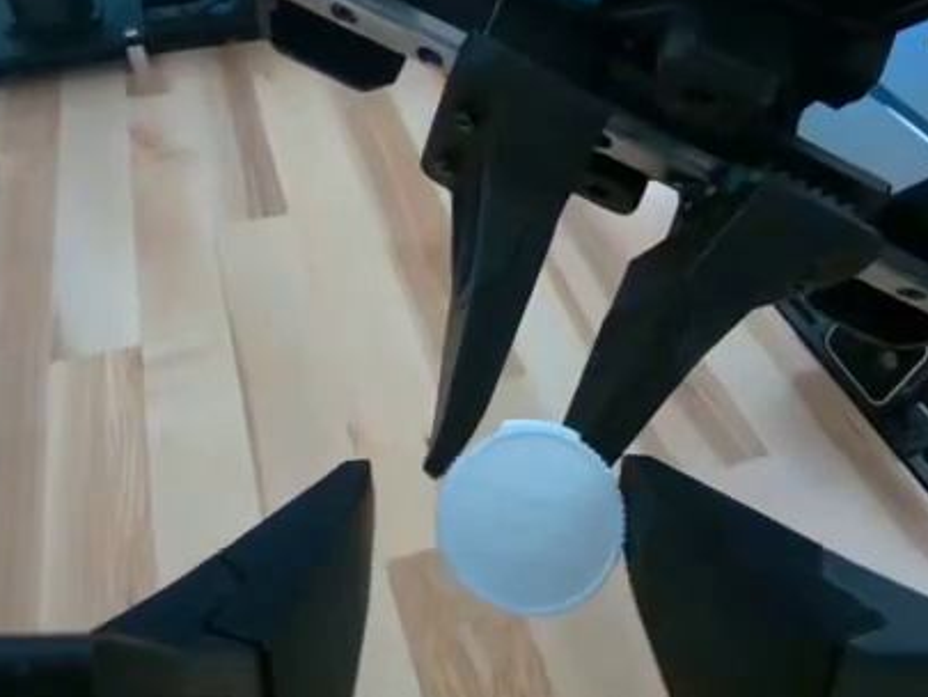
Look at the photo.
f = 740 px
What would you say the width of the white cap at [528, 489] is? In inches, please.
About 1.1 inches across.
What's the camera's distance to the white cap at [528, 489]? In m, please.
That's 0.109 meters.
